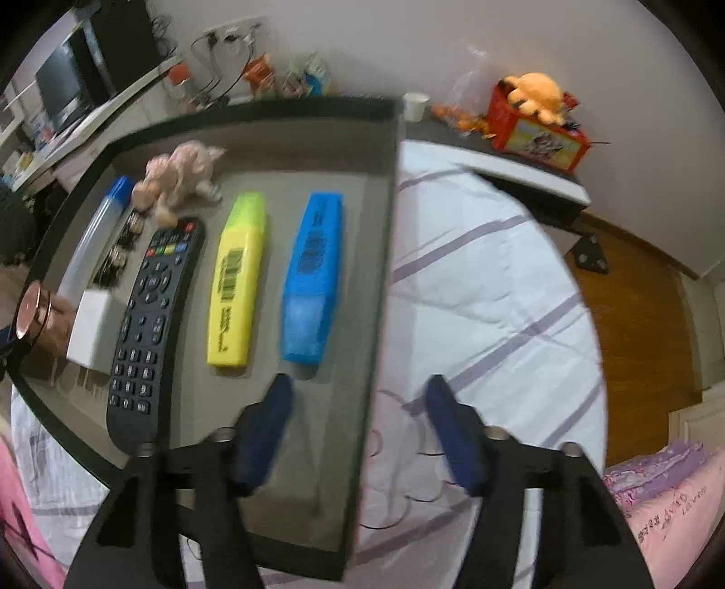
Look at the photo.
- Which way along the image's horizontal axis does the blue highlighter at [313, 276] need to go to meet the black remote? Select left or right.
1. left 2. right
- 1.
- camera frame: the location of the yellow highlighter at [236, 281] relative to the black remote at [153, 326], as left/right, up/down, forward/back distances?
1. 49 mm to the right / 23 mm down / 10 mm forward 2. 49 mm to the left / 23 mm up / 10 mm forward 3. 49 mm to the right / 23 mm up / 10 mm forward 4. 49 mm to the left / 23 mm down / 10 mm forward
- 3.
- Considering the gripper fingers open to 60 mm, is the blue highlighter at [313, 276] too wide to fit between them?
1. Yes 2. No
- 2.
